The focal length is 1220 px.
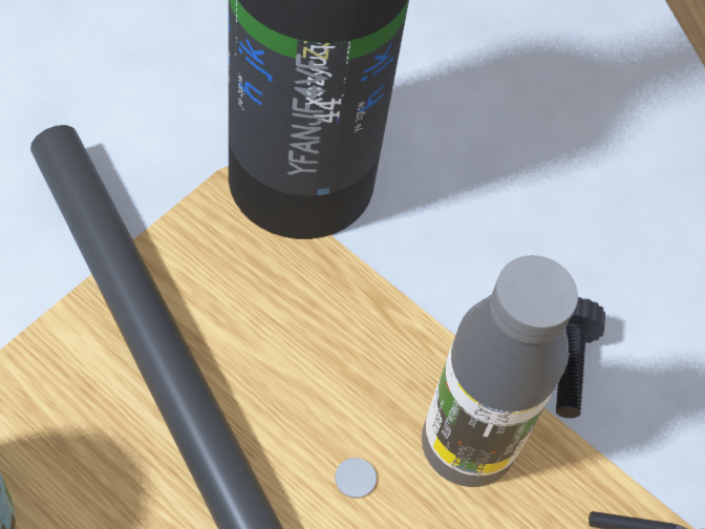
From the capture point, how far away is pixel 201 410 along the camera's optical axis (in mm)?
535

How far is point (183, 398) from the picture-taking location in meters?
0.537

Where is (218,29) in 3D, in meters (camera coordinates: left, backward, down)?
(0.074, -0.679, -0.130)

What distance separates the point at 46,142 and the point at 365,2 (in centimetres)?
20.7

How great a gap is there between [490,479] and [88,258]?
0.213 meters

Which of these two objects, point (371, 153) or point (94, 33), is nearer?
point (371, 153)

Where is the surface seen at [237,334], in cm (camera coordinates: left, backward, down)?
(5.5, -58.4, 3.3)

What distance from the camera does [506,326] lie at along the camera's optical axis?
1.455 ft

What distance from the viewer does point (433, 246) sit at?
62.0 centimetres

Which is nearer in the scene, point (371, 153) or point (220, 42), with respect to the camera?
point (371, 153)

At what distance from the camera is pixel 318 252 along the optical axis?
61.0cm

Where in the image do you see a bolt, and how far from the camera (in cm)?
[578,335], 57.7 cm

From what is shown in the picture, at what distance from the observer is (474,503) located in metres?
0.551

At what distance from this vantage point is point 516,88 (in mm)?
677

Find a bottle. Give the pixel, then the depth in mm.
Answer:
[500, 373], 462 mm

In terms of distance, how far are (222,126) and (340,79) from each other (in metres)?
0.154

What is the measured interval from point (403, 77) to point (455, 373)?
9.43 inches

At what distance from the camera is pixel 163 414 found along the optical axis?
54.3cm

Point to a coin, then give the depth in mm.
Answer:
[356,478], 550 mm

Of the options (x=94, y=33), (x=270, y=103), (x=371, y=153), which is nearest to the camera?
(x=270, y=103)
